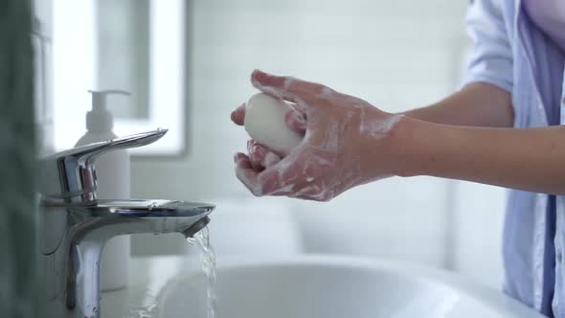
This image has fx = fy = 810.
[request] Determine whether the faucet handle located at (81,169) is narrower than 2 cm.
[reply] Nope
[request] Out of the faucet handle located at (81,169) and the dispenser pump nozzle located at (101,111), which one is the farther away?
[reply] Depth comparison of the faucet handle located at (81,169) and the dispenser pump nozzle located at (101,111): the farther is the dispenser pump nozzle.
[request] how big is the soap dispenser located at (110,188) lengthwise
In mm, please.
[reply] Lengthwise, the soap dispenser located at (110,188) comes in at around 199 mm.
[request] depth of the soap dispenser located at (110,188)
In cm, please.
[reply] The soap dispenser located at (110,188) sits 81.1 cm from the camera.
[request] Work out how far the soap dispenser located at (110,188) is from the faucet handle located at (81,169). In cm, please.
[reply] distance from the soap dispenser located at (110,188) to the faucet handle located at (81,169) is roughly 12.6 cm
